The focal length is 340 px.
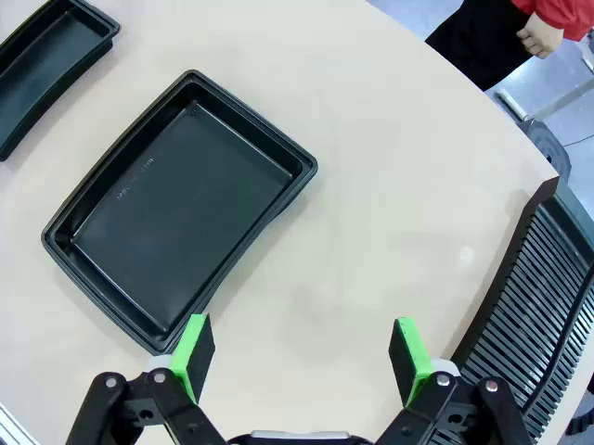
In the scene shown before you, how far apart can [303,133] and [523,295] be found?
26.7cm

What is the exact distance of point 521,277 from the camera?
0.27 m

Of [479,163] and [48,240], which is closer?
[48,240]

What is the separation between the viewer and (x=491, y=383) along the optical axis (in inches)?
3.35

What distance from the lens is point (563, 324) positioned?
0.904ft

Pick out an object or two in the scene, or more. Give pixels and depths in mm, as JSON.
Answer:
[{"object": "bare beige desk", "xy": [390, 185], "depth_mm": 289}, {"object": "long black ribbed slotted rack", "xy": [548, 307], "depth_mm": 275}]

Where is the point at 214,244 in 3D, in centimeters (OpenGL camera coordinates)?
(-6.4, -1.0, -25.8)

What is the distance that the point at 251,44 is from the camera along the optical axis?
291 mm

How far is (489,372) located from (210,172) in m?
0.31

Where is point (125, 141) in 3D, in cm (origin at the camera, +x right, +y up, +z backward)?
(-13.4, 7.1, -23.1)

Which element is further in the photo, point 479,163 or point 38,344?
point 479,163

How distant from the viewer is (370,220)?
28.1cm

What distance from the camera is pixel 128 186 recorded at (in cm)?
25.2

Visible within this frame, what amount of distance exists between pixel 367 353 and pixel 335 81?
0.25 m

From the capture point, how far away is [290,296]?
261mm

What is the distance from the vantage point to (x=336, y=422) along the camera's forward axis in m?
0.25

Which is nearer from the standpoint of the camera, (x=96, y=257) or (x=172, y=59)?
(x=96, y=257)

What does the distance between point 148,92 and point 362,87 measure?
0.674ft
